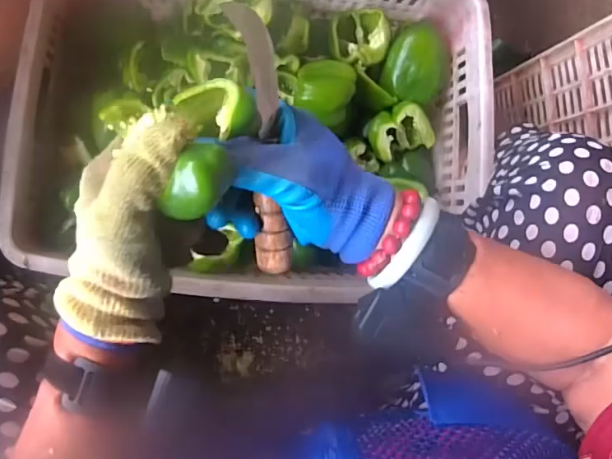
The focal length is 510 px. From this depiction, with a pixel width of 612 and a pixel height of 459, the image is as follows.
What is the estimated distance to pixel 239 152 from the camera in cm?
28.2

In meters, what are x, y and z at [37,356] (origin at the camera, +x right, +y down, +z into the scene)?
(-0.178, 0.094, 0.304)

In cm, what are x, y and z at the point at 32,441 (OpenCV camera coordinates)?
(-16.5, 14.4, 26.7)

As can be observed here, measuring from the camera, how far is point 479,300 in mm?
318

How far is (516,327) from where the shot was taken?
315 mm

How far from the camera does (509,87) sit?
2.312 feet

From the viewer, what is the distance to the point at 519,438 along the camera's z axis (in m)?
0.272

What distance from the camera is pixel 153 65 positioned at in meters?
0.518

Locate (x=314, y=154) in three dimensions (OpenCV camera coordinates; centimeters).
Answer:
(0.5, -4.4, 29.7)

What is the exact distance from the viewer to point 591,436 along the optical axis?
0.250m

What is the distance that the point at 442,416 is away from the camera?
0.308m

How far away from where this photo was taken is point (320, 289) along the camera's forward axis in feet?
1.627
